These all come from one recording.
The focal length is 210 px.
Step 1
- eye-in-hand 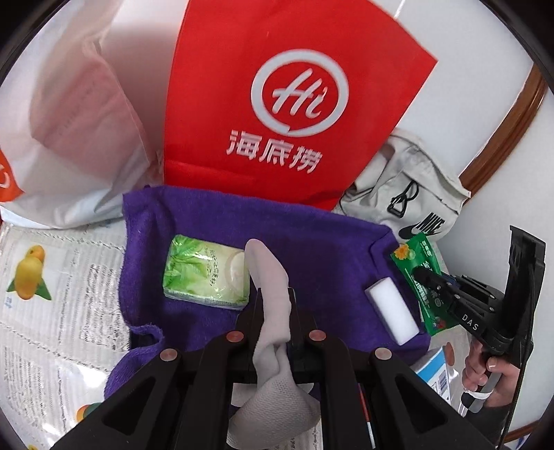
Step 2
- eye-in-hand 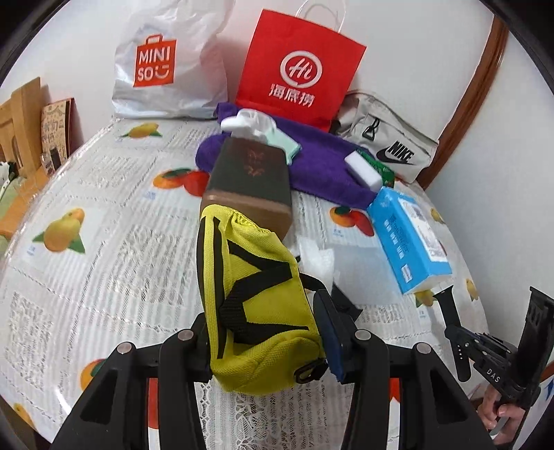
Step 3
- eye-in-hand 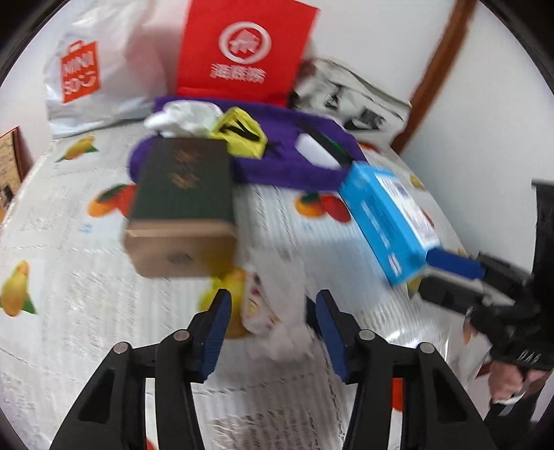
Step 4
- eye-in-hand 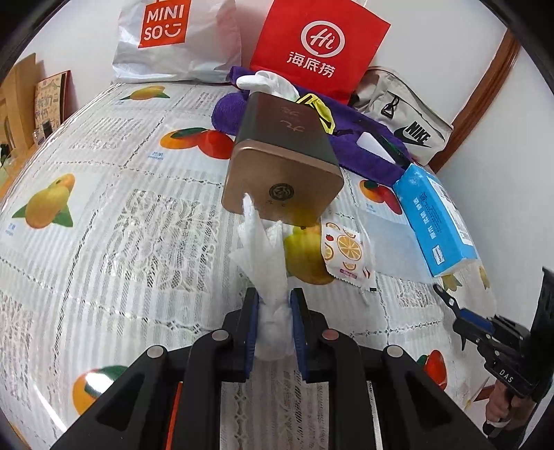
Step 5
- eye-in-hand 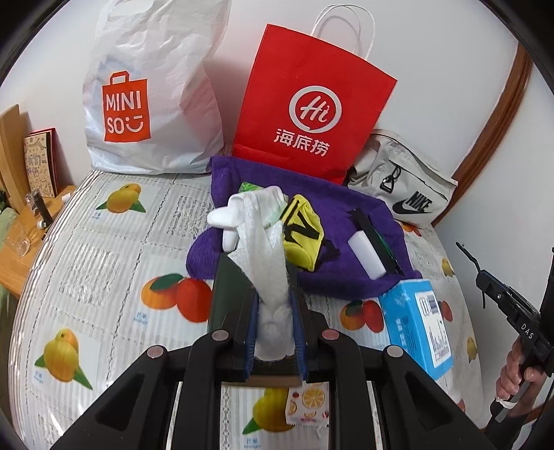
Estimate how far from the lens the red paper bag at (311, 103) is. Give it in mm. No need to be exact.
Depth: 281 mm.
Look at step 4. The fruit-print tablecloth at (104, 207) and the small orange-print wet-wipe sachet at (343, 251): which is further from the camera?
The small orange-print wet-wipe sachet is deeper.
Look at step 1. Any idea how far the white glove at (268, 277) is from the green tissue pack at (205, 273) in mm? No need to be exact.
Roughly 80 mm in a straight line.
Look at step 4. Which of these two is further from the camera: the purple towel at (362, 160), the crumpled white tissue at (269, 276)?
The purple towel is further away.
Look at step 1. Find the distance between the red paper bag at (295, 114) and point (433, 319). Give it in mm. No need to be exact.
Roughly 274 mm in a straight line.
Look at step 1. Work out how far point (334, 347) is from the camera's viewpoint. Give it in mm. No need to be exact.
69 mm.
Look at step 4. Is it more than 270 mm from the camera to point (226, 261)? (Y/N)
N
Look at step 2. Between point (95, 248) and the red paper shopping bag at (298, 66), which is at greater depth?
Farther: the red paper shopping bag at (298, 66)
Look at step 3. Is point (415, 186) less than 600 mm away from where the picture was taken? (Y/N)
Y
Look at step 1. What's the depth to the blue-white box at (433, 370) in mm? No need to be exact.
Close to 159 mm.
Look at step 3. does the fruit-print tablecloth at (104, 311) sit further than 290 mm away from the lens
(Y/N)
N
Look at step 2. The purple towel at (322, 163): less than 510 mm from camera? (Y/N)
Y
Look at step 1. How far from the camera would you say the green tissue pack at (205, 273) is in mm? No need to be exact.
Estimated at 169 mm.
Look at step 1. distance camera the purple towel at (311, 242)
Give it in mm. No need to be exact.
The purple towel at (311, 242) sits about 270 mm away.
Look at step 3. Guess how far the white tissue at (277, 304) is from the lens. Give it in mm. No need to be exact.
Around 168 mm.
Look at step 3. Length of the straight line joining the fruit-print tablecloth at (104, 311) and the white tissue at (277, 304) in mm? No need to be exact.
Around 146 mm.
